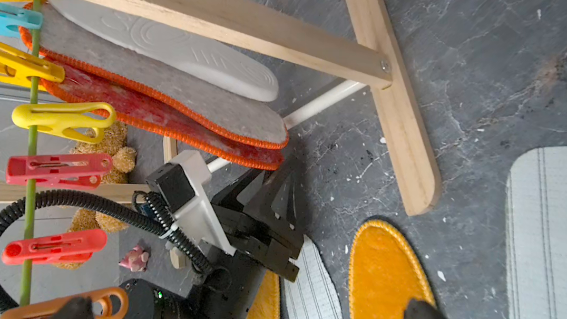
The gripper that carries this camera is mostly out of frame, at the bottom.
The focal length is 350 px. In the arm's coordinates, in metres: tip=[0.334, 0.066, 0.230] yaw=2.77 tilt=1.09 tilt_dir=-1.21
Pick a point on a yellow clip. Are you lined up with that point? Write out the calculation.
Yellow clip: pixel (55, 118)
Where the gripper would land if lowered vertically: (525, 257)
Gap right in the picture ≈ -0.165 m
Gap up in the picture ≈ 0.077 m
Picture right, in the arm's axes = (cos(yaw), sin(yaw)) = (cos(2.77), sin(2.77)) = (-0.932, 0.363)
Picture up, in the arm's axes = (-sin(yaw), cos(yaw)) = (-0.363, -0.932)
Move = gap right × picture right + gap up × picture up = -0.165 × (-0.932, 0.363) + 0.077 × (-0.363, -0.932) = (0.126, -0.132) m
Target = tip + move = (0.334, 0.066) + (0.126, -0.132) = (0.460, -0.066) m
Distance to move = √(0.126² + (-0.132)²) = 0.182 m
Lined up (within 0.02 m)? 0.182 ≥ 0.02, so no
